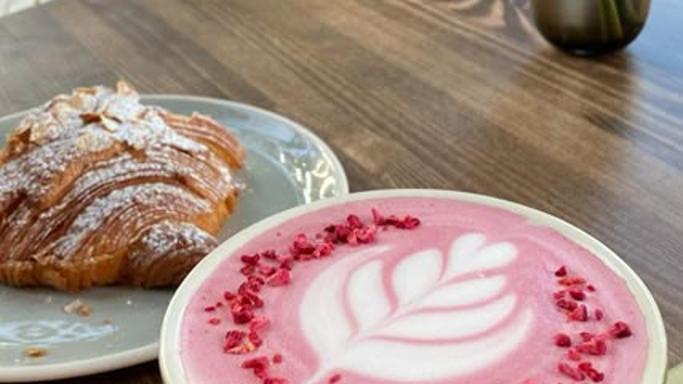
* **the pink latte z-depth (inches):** 15.3
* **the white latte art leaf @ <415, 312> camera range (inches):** 15.7
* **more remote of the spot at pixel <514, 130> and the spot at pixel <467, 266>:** spot at pixel <514, 130>
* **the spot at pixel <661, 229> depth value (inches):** 20.7
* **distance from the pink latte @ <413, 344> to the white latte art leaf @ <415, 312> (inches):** 0.4
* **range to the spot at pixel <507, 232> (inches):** 16.7
